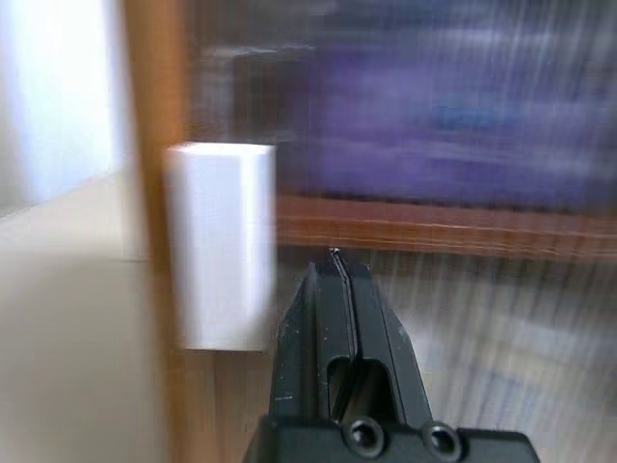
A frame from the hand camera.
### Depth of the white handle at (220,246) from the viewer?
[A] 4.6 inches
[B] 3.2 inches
[B]

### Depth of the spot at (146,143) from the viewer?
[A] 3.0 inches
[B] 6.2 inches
[A]

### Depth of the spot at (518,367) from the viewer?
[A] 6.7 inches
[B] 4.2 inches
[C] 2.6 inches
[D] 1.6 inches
[B]

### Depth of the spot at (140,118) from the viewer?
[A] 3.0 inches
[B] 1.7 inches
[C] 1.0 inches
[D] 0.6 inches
[A]

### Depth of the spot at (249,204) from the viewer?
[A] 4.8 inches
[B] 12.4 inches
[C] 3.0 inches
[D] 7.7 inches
[C]

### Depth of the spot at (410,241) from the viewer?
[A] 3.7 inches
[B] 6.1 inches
[A]

